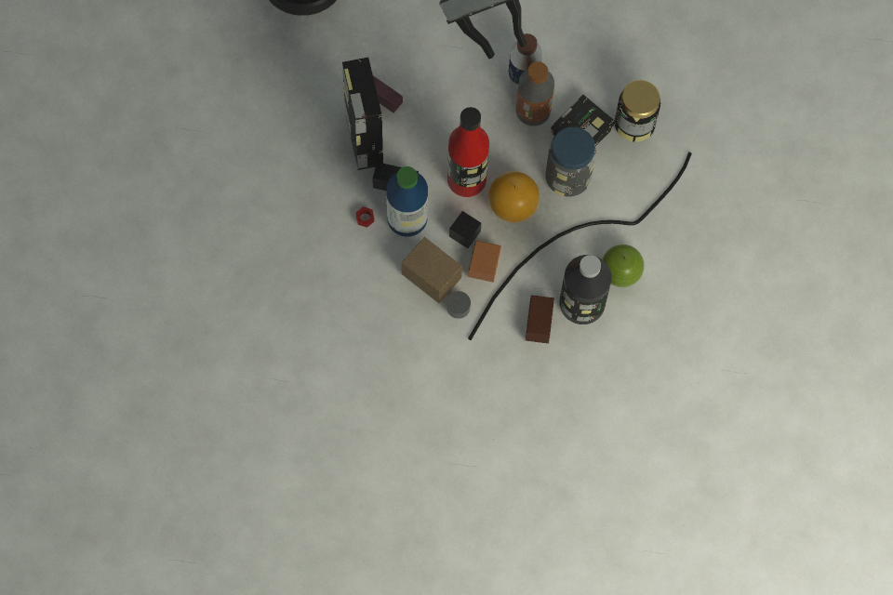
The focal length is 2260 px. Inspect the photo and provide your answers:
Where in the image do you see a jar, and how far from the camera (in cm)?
(637,111), 338.0 cm

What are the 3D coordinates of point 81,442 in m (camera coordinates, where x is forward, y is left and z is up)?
(3.299, 0.534, -0.211)

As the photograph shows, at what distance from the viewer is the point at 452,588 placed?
3.234 meters

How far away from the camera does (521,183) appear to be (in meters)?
3.371

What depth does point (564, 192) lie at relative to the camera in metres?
3.423

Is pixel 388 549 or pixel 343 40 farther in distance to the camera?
pixel 343 40

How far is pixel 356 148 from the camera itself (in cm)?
337.3

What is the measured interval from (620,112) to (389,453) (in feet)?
2.044

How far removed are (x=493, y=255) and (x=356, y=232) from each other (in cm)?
21.3

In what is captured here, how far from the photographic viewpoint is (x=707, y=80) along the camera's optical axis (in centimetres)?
351.0

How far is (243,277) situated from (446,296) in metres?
0.307

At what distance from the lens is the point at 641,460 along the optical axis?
10.833 feet

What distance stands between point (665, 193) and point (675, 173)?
0.041 meters

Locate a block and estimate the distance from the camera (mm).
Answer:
[484,261], 3372 mm

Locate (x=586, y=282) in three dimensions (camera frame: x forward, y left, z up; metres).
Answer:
(3.247, -0.201, 0.022)

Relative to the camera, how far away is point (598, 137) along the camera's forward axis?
344.9 centimetres

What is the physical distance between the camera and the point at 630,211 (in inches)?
135.20
